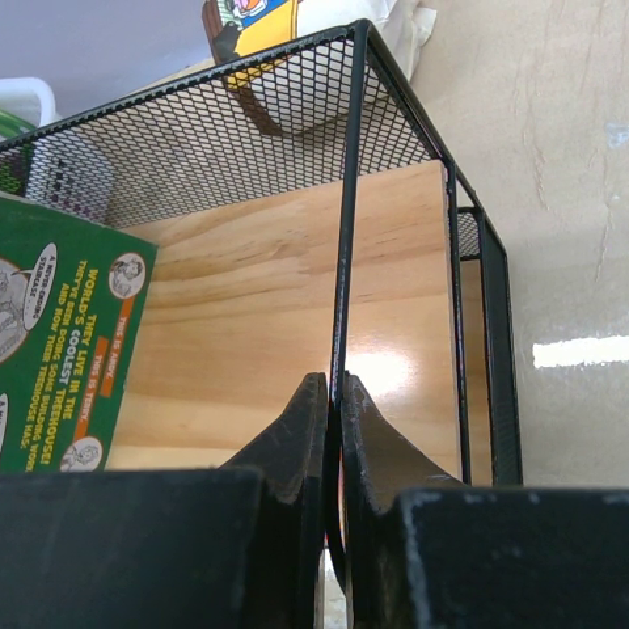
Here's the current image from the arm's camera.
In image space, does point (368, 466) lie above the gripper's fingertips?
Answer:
no
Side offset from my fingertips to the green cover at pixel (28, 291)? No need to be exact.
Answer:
5 inches left
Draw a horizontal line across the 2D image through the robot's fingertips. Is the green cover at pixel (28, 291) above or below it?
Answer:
above
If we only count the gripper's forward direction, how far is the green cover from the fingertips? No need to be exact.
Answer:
~2 inches
